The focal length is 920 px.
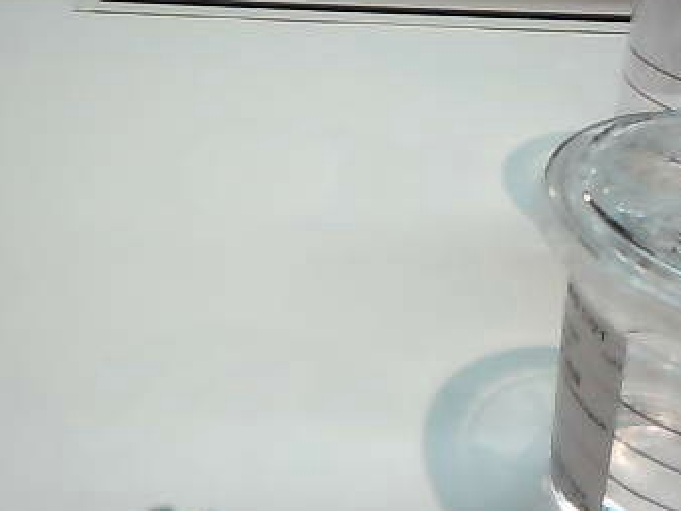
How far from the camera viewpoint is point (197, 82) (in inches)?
19.86

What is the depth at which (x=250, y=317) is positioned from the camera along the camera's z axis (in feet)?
1.140

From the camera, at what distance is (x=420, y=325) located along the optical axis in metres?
0.349

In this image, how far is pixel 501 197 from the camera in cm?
42.3

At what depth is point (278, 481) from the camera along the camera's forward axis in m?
0.288

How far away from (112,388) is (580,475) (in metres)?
0.156

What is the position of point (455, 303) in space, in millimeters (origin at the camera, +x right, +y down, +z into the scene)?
(44, 18, 361)

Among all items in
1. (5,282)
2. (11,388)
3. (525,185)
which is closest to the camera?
(11,388)

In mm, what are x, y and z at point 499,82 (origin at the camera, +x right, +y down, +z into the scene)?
(89, -98, 518)

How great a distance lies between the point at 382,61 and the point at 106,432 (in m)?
0.308

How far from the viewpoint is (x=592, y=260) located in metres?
0.208

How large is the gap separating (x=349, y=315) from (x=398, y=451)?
6.6 cm

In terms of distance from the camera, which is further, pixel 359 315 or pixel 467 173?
pixel 467 173

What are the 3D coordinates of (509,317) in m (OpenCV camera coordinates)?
(0.064, 0.023, 0.356)

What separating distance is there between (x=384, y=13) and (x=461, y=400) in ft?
1.137

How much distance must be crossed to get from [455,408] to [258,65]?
0.907ft

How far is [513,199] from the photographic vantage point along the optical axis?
0.421 meters

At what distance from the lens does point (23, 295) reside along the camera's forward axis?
35.2cm

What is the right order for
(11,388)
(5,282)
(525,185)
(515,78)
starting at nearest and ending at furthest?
(11,388) < (5,282) < (525,185) < (515,78)

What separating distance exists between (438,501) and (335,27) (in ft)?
1.184

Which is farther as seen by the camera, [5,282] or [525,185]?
[525,185]

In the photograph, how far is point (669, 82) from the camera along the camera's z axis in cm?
33.6

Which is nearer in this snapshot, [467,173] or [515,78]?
[467,173]
